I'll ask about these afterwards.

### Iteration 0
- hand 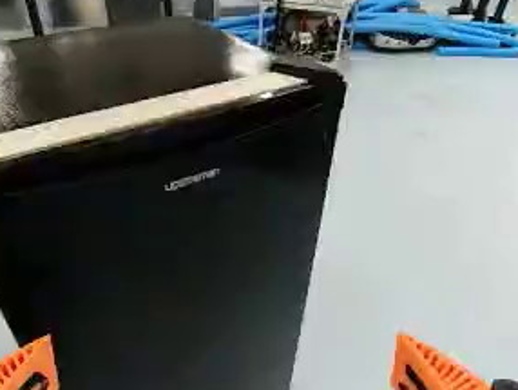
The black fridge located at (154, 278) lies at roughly 0.50 m from the camera.

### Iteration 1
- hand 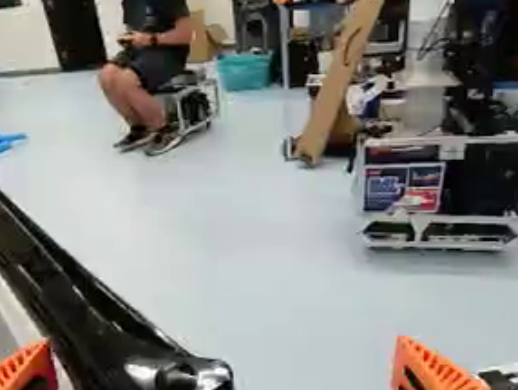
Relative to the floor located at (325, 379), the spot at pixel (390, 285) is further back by 0.37 m.
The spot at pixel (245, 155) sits 2.87 m from the camera.
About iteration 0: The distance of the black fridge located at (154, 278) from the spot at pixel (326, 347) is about 0.81 m.

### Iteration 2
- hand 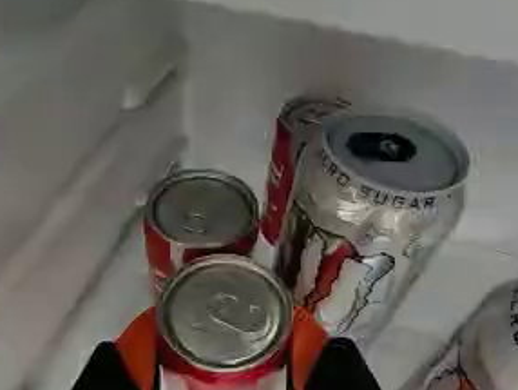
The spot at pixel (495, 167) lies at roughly 0.36 m from the camera.
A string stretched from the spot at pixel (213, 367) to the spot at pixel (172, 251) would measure 0.06 m.
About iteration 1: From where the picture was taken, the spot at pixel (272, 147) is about 2.96 m away.
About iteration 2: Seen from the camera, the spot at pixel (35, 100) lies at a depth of 0.19 m.
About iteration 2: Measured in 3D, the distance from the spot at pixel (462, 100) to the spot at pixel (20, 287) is 0.32 m.
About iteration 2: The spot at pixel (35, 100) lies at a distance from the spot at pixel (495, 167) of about 0.33 m.
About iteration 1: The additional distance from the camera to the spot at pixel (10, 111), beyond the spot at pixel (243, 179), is 2.44 m.
